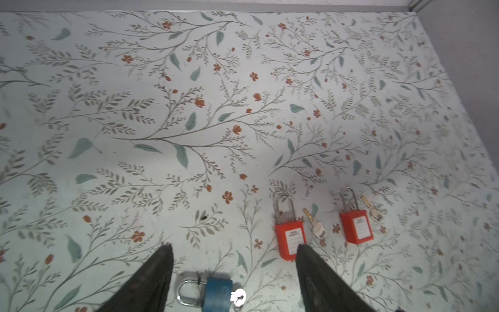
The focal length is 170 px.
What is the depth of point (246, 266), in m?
0.252
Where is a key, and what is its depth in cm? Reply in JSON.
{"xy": [317, 229], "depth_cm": 29.2}
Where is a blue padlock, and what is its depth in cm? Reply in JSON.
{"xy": [219, 297], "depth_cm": 22.2}
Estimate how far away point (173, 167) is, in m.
0.258
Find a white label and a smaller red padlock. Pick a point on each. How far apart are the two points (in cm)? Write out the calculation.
White label: pixel (361, 224), depth ≈ 29.3 cm
Smaller red padlock: pixel (290, 232), depth ≈ 25.8 cm
Gap in the image plane ≈ 13.1 cm
Depth gap = 29.3 − 25.8 = 3.5 cm
Straight-line distance = √(gap in the image plane² + depth gap²) = √(13.1² + 3.5²) = 13.6 cm
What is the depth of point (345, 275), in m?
0.287
